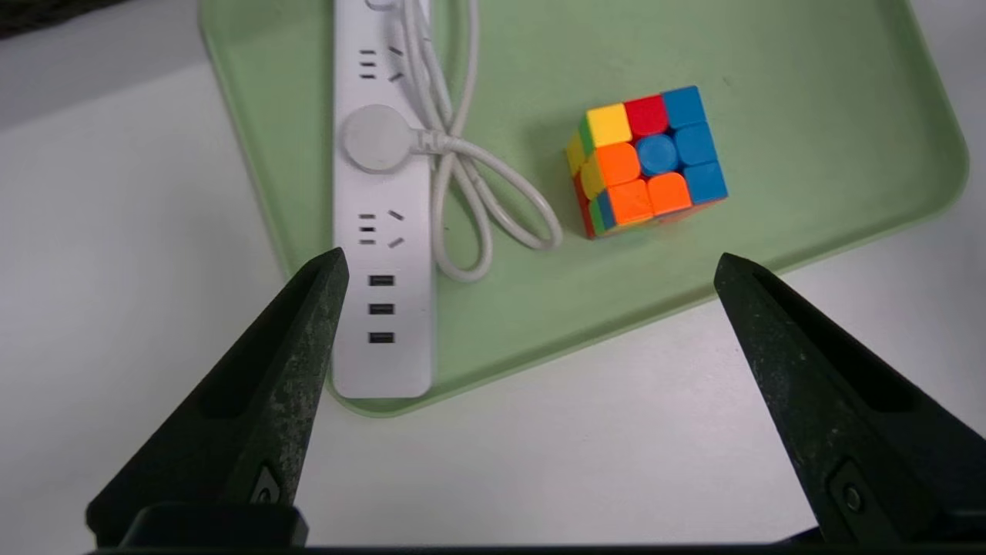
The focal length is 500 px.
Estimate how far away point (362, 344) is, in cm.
24.4
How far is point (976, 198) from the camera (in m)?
0.29
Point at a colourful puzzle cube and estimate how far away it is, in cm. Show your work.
Location: (648, 160)
Endpoints: (629, 101), (658, 220)
Size in the image = sqrt((658 - 629)^2 + (220 - 101)^2) = 122 px
Real size: about 5.7 cm
Depth = focal length * real size / size in the image = 500 * 5.7 / 122 = 23.4 cm
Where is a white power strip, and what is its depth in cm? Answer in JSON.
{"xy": [382, 200], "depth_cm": 24.7}
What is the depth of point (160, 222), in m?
0.28
